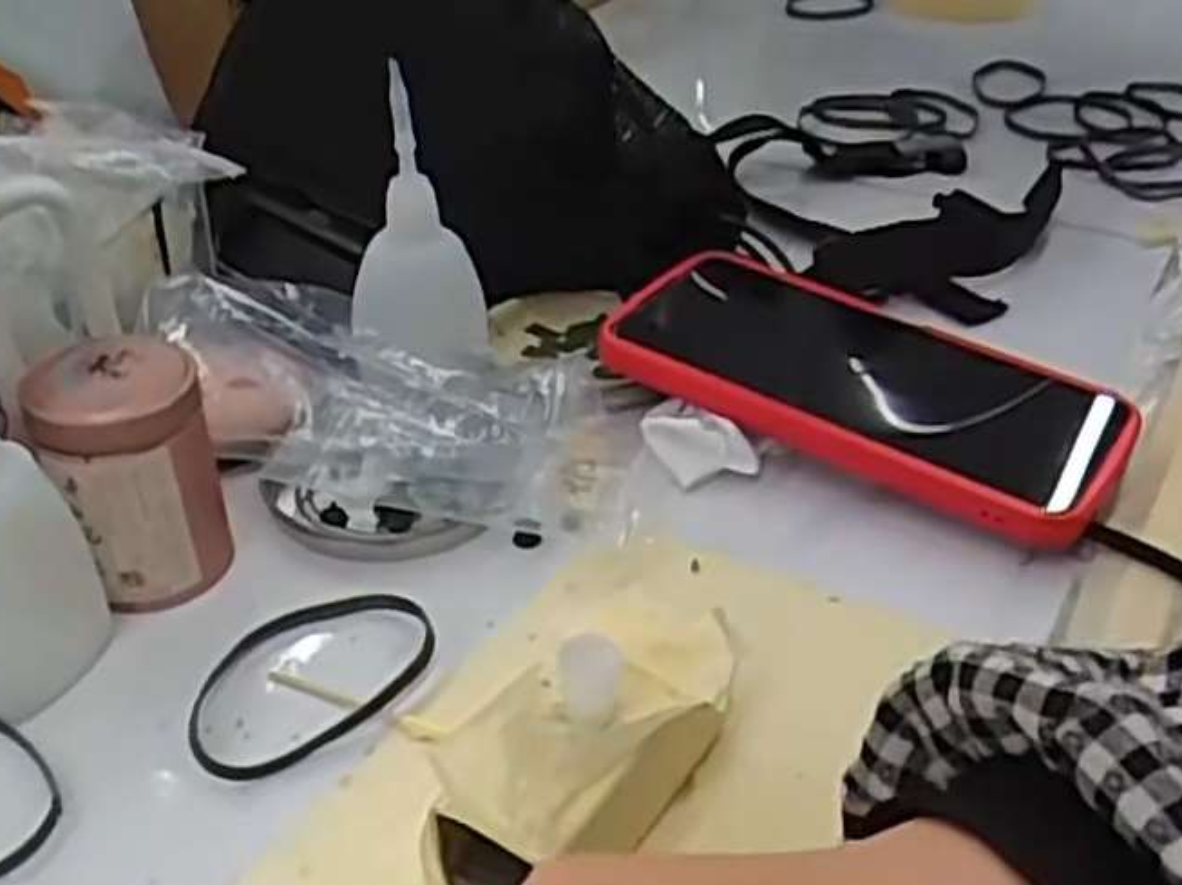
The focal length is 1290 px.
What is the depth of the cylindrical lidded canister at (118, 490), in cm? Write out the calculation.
Endpoints: (95, 338), (151, 612)
Physical span ≈ 7.8 cm
Apparent span = sqrt((151 - 95)^2 + (612 - 338)^2) = 280 px
Distance from the camera = focal length * physical span / apparent span = 1290 * 7.8 / 280 = 35.9 cm
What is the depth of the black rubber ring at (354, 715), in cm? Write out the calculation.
Endpoints: (188, 746), (422, 608)
Physical span ≈ 7.1 cm
Apparent span = sqrt((422 - 188)^2 + (746 - 608)^2) = 272 px
Distance from the camera = focal length * physical span / apparent span = 1290 * 7.1 / 272 = 33.7 cm
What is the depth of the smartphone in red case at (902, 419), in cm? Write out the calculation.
Endpoints: (626, 300), (1114, 494)
Physical span ≈ 17.5 cm
Apparent span = sqrt((1114 - 626)^2 + (494 - 300)^2) = 525 px
Distance from the camera = focal length * physical span / apparent span = 1290 * 17.5 / 525 = 43.0 cm
